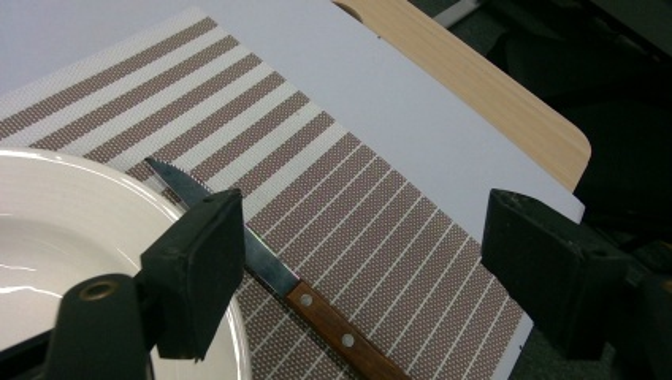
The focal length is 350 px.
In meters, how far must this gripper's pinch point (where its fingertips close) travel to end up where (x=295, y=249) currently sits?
0.084

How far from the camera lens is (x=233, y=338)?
0.131 meters

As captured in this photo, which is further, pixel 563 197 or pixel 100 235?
pixel 563 197

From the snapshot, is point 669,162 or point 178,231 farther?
point 669,162

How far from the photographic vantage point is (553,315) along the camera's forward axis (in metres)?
0.072

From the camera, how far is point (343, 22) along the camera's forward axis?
0.277 meters

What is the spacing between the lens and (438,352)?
180mm

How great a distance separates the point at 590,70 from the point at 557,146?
57.2cm

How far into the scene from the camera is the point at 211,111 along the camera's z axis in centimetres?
21.6

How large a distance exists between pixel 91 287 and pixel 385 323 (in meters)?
0.148

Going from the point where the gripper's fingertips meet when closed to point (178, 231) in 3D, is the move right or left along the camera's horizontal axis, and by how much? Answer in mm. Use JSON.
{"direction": "left", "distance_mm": 42}

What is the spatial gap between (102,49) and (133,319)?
23.3 centimetres

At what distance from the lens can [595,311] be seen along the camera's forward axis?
0.216ft

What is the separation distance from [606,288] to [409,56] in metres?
0.268

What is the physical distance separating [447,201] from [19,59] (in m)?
0.276

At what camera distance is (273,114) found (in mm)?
223

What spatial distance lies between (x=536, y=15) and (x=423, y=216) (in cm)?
177.1

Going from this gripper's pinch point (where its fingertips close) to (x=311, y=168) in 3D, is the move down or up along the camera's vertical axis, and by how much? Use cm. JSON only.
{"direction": "up", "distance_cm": 2.2}

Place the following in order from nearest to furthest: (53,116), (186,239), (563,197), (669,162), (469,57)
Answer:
(186,239) → (53,116) → (563,197) → (469,57) → (669,162)

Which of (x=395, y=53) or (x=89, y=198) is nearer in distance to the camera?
(x=89, y=198)

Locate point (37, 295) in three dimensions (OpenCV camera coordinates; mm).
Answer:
(-127, 45, 146)

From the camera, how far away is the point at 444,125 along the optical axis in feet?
0.814

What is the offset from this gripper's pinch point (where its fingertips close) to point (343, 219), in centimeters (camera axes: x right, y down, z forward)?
(-0.4, 0.8, 8.9)

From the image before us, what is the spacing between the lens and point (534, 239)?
0.251 ft

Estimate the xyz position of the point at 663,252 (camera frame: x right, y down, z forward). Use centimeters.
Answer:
(95.4, 18.0, 99.3)

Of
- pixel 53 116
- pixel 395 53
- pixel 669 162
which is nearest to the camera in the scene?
pixel 53 116

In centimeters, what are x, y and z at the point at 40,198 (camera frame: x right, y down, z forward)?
(-12.6, 0.3, 14.6)
